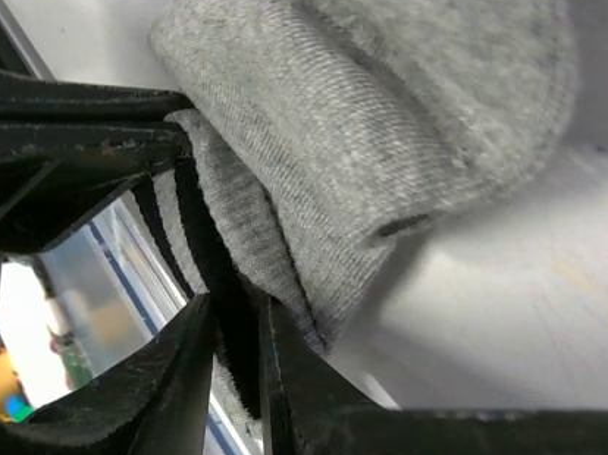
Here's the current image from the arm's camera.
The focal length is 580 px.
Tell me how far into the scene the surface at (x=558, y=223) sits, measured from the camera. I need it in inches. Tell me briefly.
The range from the camera to the surface at (x=558, y=223) is 3.2 inches.
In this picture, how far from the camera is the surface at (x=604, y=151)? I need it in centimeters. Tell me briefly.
Measured from the camera, the surface at (x=604, y=151) is 7.2 centimeters away.
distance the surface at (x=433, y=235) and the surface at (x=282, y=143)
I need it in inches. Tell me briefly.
A string stretched from the surface at (x=433, y=235) to the surface at (x=282, y=143) would measure 1.3 inches.
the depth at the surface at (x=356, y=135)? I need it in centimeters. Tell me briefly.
From where the picture was taken, the surface at (x=356, y=135) is about 8.5 centimeters away.
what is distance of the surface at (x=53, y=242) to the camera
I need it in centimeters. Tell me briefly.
The surface at (x=53, y=242) is at a depth of 17.8 centimeters.
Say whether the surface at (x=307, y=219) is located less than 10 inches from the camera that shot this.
Yes
